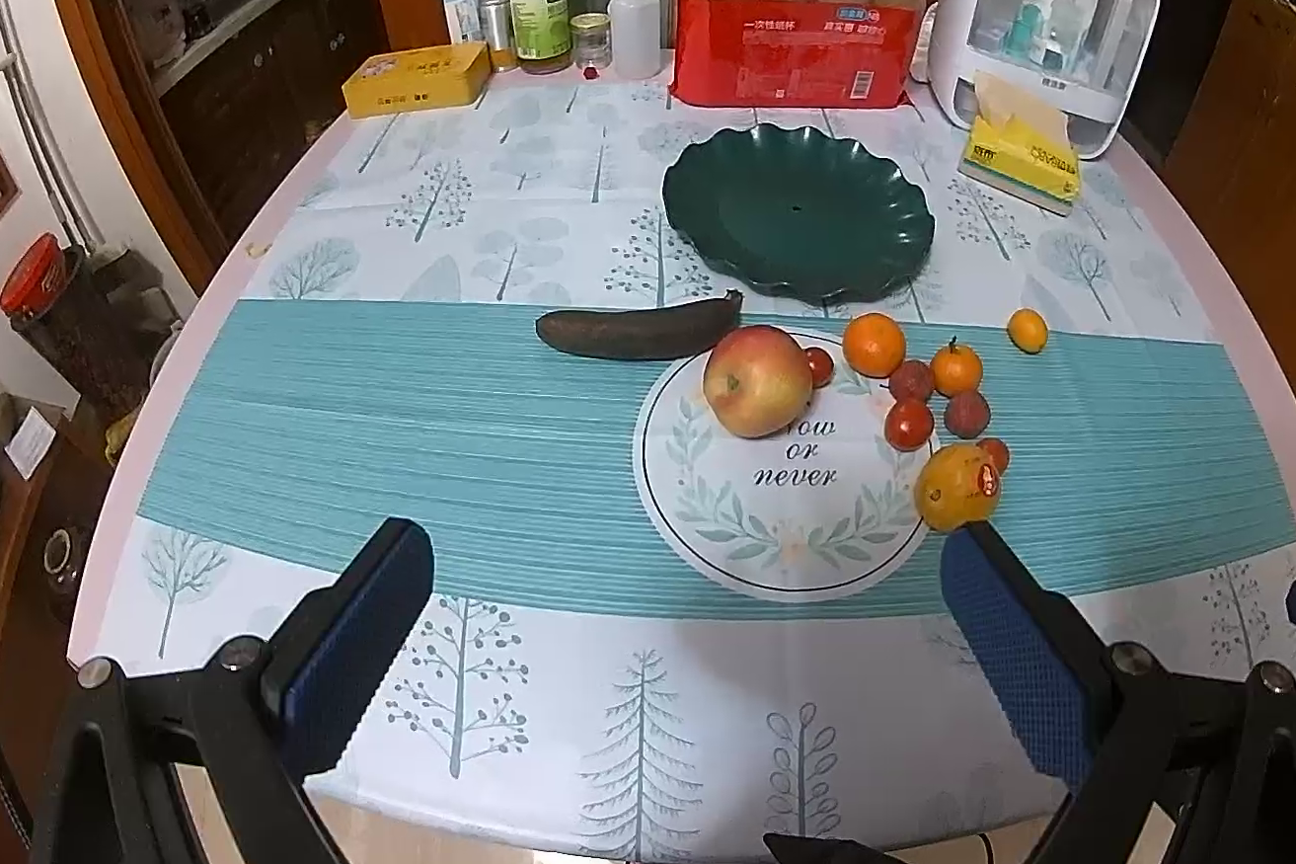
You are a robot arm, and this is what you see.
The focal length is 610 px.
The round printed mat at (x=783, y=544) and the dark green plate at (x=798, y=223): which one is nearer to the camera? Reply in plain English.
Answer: Of the round printed mat at (x=783, y=544) and the dark green plate at (x=798, y=223), the lower depth value goes to the round printed mat.
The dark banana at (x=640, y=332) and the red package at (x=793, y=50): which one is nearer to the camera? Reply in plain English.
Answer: Of the dark banana at (x=640, y=332) and the red package at (x=793, y=50), the lower depth value goes to the dark banana.
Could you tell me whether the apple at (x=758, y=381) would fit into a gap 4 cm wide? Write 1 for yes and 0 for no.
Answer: 0
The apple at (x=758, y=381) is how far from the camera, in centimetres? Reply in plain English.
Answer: The z-distance from the camera to the apple at (x=758, y=381) is 35.2 cm.
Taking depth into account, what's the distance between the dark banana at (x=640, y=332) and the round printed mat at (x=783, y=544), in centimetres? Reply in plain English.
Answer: As the crow flies, the dark banana at (x=640, y=332) to the round printed mat at (x=783, y=544) is 16.7 cm.
